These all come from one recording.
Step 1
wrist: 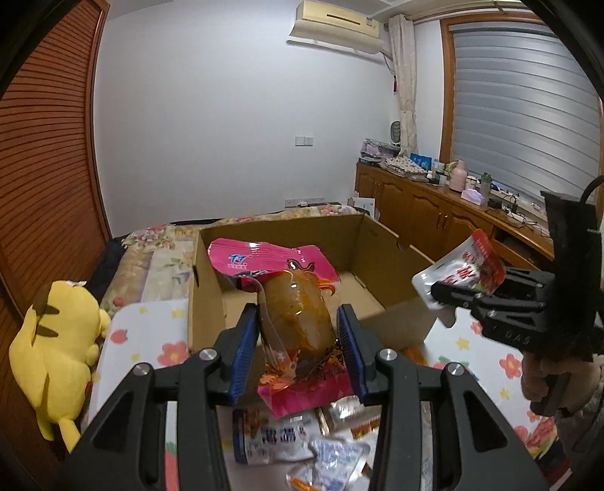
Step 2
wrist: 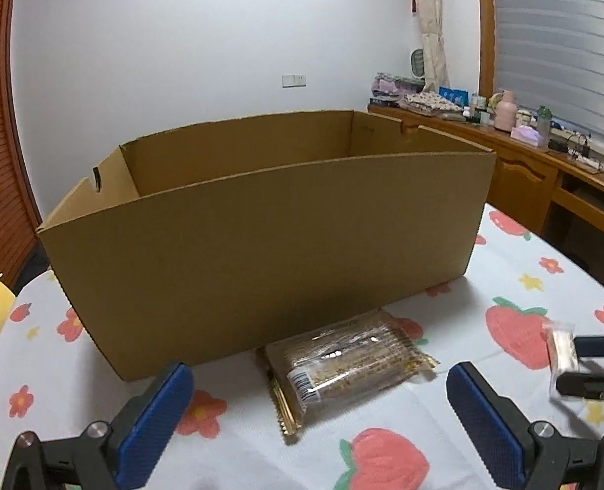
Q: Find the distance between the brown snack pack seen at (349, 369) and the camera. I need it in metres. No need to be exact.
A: 0.16
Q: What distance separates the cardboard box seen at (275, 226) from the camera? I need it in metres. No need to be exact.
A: 0.16
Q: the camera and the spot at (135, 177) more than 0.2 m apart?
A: yes
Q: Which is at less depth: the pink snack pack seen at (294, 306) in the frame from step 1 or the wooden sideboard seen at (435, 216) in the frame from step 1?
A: pink snack pack
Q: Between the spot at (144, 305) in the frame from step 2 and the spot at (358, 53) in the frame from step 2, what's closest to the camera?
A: spot at (144, 305) in the frame from step 2
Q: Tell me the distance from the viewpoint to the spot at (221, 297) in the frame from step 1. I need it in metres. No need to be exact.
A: 0.38
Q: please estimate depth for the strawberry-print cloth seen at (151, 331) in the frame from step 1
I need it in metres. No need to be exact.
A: 0.29
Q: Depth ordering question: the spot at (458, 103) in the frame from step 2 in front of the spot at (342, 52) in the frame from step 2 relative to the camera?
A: yes
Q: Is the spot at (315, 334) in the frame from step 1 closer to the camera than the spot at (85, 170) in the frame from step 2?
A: yes
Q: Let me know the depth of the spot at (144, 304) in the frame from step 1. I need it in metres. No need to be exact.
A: 0.34
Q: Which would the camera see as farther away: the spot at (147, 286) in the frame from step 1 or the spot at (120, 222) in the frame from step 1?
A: spot at (120, 222) in the frame from step 1
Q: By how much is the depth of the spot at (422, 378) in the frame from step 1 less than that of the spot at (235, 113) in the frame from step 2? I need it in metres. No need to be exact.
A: 1.79
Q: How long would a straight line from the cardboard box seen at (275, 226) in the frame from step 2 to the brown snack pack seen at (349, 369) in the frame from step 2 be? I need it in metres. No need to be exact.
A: 0.09
